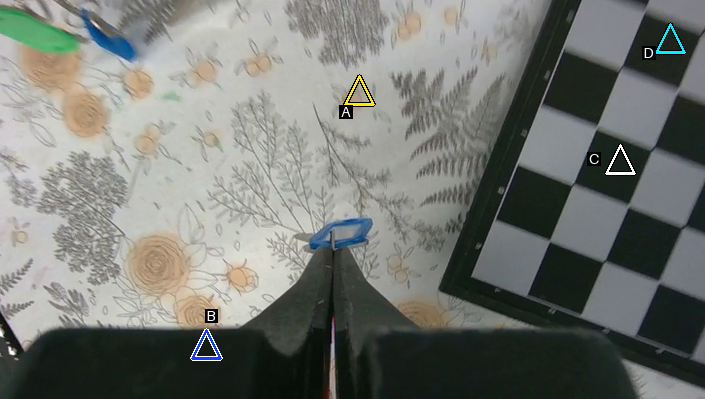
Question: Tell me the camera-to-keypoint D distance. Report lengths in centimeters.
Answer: 24.8

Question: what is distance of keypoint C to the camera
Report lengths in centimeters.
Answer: 25.1

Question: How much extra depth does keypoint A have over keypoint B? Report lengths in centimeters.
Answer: 23.2

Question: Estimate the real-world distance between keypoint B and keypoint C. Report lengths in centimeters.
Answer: 27.8

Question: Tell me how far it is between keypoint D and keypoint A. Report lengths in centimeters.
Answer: 18.1

